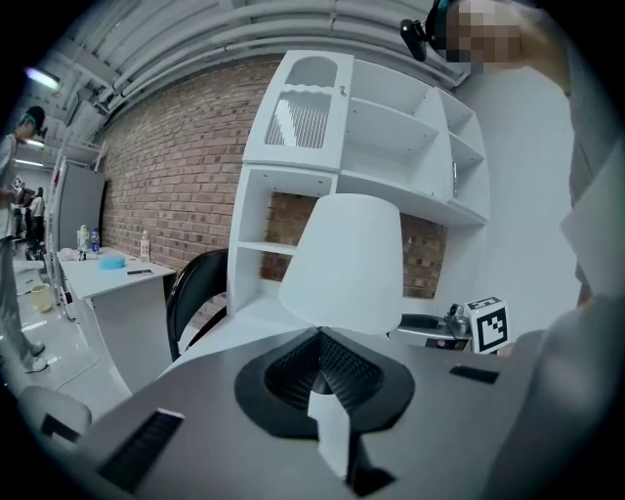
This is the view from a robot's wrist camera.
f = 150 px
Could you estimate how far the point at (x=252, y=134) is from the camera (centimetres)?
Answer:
37.3
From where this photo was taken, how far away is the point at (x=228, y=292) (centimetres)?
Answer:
43.0
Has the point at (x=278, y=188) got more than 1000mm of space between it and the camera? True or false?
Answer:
False.
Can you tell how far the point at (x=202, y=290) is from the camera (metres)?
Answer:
0.356
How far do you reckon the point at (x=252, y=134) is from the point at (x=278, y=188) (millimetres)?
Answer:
234
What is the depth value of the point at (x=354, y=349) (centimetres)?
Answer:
7.2
